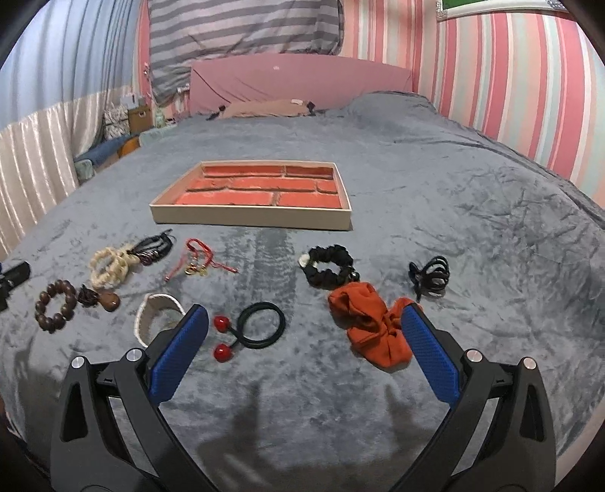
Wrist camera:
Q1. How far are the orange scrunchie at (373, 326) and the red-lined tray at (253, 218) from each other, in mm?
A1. Roughly 236 mm

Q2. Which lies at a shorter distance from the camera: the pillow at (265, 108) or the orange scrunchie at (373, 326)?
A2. The orange scrunchie

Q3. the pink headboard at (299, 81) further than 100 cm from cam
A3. Yes

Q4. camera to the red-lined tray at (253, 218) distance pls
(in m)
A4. Roughly 0.343 m

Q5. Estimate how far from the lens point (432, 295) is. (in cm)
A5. Roughly 25.6 cm

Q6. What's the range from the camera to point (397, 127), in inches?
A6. Roughly 35.3 in

